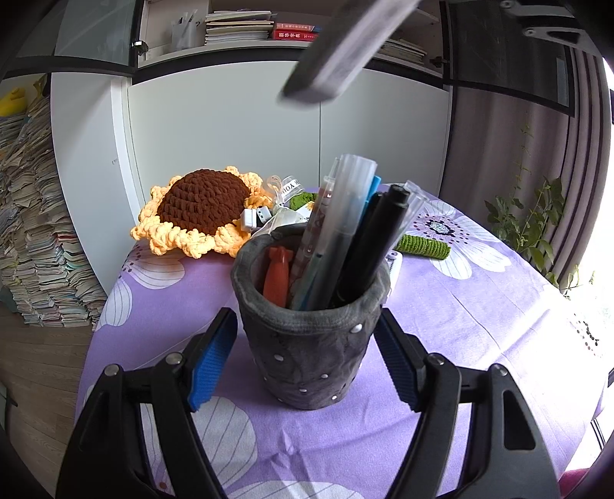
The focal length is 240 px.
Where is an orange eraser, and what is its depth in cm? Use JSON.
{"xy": [277, 276], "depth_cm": 10.0}
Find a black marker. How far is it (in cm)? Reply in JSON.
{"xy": [377, 238], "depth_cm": 7.5}
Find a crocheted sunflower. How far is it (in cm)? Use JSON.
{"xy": [200, 211], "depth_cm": 24.8}
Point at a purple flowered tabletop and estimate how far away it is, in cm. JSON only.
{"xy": [480, 300], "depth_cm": 20.6}
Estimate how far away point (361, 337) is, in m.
0.089
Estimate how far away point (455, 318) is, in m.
0.190
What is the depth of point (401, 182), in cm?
77.7
